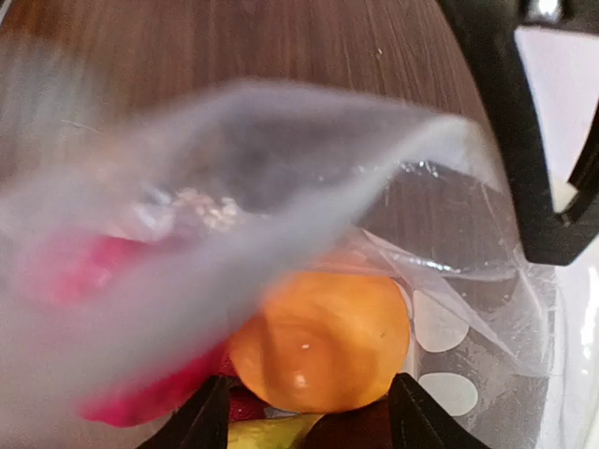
### What's the camera's distance to point (x=302, y=92)? Report lengths in cm.
26.3

### how far away is point (x=217, y=193) from the camera in this shot
Report lengths in cm.
23.4

### Quick one: depth of point (x=161, y=235)? Report lengths in cm.
21.7

